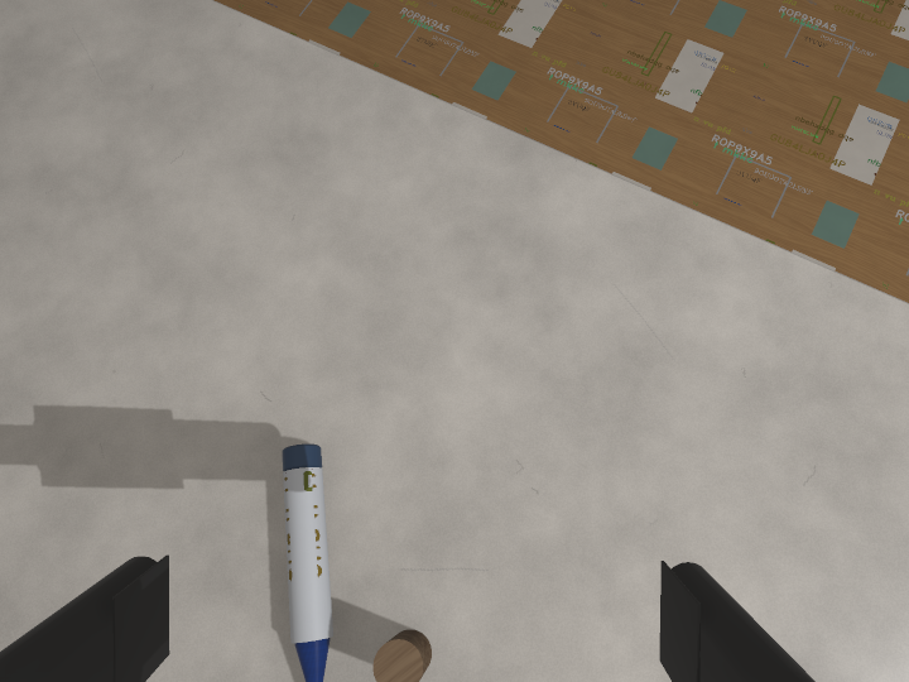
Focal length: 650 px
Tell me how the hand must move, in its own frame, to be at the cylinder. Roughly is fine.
Left by 0.01 metres, down by 0.06 metres, forward by 0.10 metres
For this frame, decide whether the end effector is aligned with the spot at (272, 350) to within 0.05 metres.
No
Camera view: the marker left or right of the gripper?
Left
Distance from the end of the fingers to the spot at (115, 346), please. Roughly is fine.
~0.26 metres
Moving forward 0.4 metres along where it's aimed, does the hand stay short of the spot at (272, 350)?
No
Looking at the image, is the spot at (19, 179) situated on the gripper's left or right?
Left
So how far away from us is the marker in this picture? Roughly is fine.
~0.28 metres
